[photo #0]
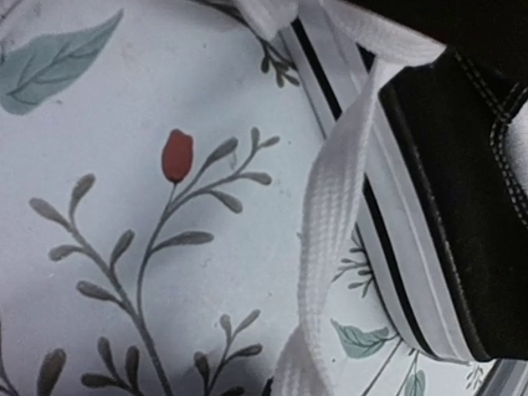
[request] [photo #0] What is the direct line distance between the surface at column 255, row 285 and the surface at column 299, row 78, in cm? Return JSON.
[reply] {"value_cm": 5.6}
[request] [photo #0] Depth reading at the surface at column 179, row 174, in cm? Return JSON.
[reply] {"value_cm": 8.9}
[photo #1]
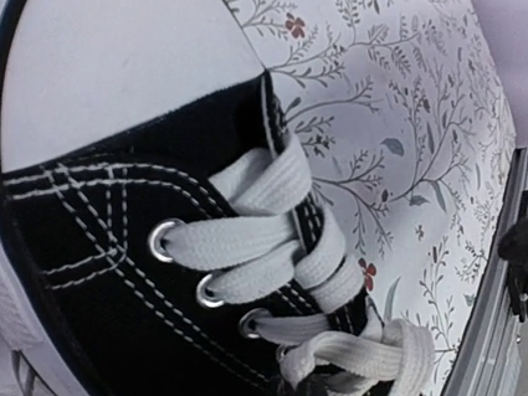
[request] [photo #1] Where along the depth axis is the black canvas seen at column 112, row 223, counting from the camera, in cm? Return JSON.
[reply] {"value_cm": 7.7}
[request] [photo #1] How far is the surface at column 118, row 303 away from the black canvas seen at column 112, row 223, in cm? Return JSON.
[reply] {"value_cm": 1.6}
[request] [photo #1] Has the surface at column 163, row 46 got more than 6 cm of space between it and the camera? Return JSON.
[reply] {"value": true}
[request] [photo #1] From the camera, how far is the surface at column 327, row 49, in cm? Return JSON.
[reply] {"value_cm": 20.2}
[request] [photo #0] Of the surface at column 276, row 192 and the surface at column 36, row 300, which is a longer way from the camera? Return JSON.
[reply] {"value": "surface at column 276, row 192"}
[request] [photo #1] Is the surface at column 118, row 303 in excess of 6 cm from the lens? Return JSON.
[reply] {"value": true}
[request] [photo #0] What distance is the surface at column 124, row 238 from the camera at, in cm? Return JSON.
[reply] {"value_cm": 8.1}
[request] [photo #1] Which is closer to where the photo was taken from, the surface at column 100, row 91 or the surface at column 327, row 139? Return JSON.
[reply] {"value": "surface at column 100, row 91"}
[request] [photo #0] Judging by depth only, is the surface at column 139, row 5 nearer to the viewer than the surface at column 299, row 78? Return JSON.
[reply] {"value": true}
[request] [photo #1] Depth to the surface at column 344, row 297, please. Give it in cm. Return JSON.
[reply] {"value_cm": 10.2}
